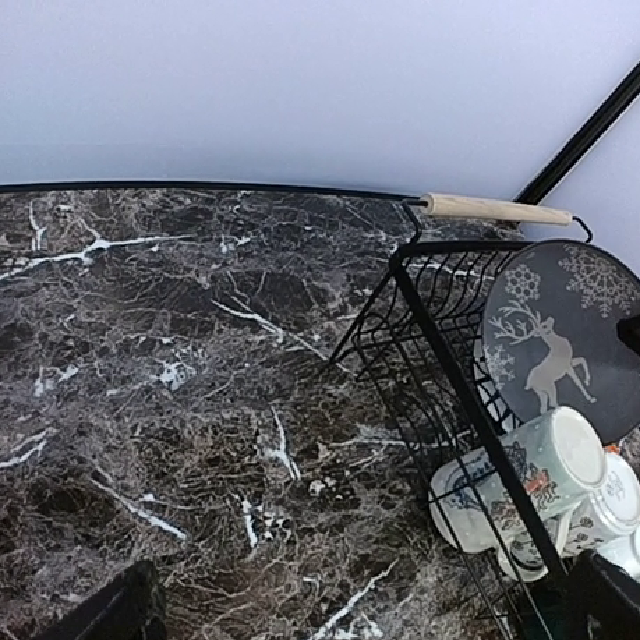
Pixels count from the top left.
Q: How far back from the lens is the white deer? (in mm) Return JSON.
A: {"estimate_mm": 396}
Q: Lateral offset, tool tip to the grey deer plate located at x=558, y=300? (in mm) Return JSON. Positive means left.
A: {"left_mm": -176}
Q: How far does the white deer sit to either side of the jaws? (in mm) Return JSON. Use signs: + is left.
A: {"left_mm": -173}
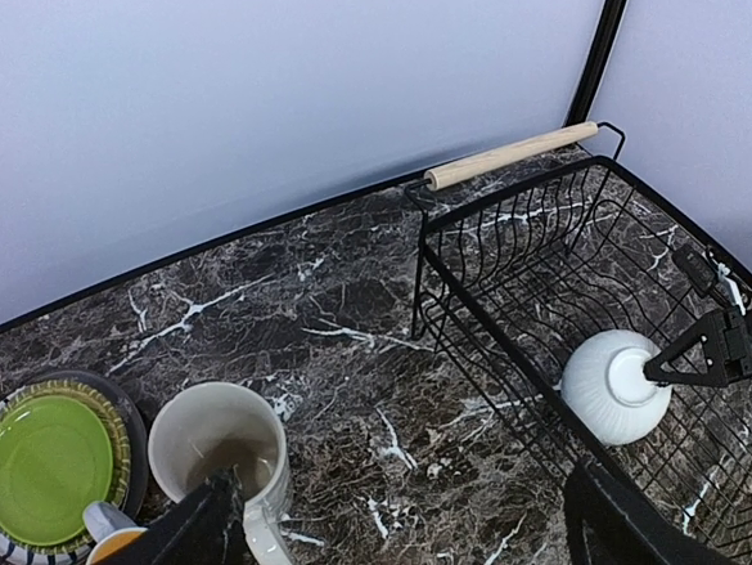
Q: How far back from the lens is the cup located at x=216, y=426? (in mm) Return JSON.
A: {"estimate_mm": 301}
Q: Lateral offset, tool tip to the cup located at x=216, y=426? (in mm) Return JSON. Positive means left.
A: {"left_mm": 139}
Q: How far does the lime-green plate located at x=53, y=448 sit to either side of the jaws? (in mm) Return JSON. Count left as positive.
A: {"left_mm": 319}
